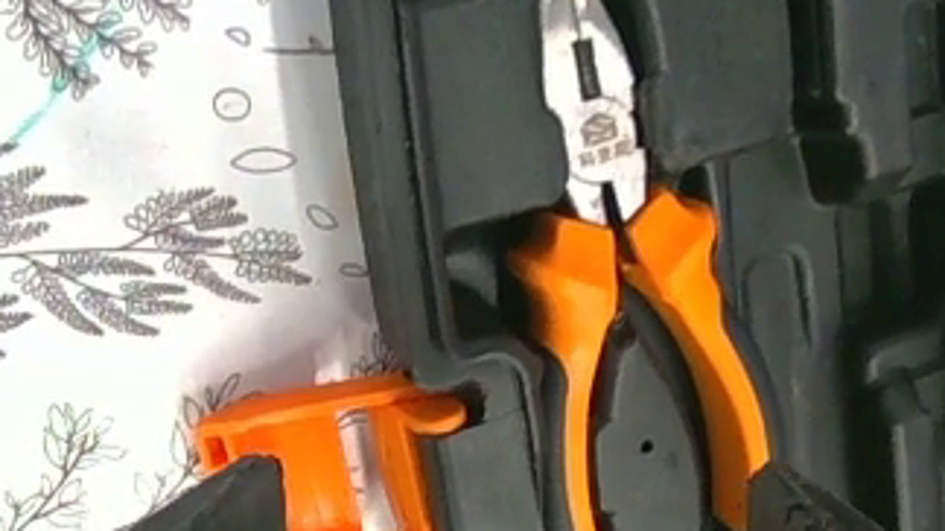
Input: To put the orange latch dead centre, is aiming the camera a bit more to the right the correct fix?
Output: no
Input: Would pulling the orange latch to the left bring it closer to the centre of the photo?
Output: no
